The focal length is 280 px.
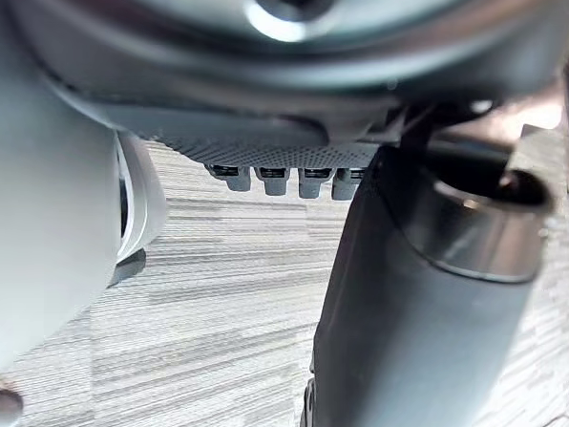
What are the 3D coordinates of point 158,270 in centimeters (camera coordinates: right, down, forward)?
(-24.5, 11.2, 56.2)

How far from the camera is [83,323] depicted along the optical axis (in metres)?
0.50

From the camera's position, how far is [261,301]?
0.65 m

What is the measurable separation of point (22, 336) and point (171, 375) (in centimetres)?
54.0

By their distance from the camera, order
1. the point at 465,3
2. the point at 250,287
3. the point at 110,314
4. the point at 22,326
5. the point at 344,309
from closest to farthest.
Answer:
the point at 465,3 → the point at 344,309 → the point at 22,326 → the point at 110,314 → the point at 250,287

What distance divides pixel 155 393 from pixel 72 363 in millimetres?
152

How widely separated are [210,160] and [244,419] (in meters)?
0.70

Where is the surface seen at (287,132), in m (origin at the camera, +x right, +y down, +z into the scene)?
(0.001, -0.015, 0.054)

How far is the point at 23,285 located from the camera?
3.68 inches

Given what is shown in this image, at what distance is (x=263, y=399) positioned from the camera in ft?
2.08

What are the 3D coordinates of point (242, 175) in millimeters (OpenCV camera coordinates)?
(-19, -17, 131)

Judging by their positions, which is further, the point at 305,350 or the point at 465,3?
the point at 305,350

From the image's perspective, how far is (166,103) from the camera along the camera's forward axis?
0.176ft

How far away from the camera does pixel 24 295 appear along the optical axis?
0.10 metres

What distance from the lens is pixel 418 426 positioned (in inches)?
2.01

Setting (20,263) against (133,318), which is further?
(133,318)

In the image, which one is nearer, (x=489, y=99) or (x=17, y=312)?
(x=489, y=99)

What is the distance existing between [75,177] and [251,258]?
56.6 cm

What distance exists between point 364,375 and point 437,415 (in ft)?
0.05

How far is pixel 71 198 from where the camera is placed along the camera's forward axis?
98mm

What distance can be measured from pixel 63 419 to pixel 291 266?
498 millimetres

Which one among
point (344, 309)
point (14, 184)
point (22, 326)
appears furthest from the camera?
point (22, 326)

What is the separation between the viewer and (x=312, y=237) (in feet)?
2.40
